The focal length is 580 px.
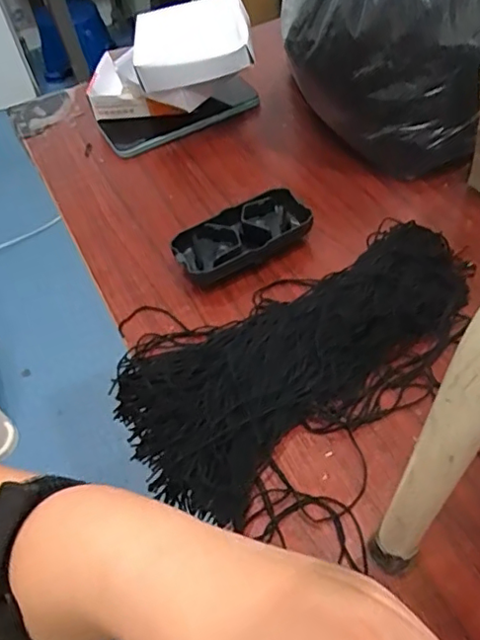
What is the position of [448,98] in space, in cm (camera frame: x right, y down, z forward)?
(16.6, -17.6, 44.9)

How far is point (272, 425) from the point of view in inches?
14.31

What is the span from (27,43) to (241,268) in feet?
7.022

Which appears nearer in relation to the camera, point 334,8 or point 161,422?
point 161,422

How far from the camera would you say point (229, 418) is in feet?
1.169

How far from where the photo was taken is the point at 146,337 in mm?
426

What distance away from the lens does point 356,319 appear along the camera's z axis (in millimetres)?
387

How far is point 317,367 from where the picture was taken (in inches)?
14.84

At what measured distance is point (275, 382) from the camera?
37.1 centimetres

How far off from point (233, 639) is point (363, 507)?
182mm

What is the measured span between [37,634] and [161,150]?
0.449m

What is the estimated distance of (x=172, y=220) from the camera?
50.7 centimetres

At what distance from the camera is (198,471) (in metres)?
0.345

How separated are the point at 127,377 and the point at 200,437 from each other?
81 millimetres

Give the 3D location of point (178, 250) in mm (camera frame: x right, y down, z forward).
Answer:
(-47, -54, 444)

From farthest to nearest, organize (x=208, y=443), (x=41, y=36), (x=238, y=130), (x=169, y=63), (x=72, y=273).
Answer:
1. (x=41, y=36)
2. (x=72, y=273)
3. (x=238, y=130)
4. (x=169, y=63)
5. (x=208, y=443)

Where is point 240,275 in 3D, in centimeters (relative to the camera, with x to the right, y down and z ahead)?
(0.1, -3.6, 45.6)

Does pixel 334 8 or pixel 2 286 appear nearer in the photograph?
pixel 334 8

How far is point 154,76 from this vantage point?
0.512 metres

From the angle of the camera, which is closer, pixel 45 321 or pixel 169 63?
pixel 169 63

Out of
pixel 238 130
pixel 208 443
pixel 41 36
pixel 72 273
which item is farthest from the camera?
pixel 41 36

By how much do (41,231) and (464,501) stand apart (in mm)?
1486

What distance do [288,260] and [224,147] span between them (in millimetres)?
167
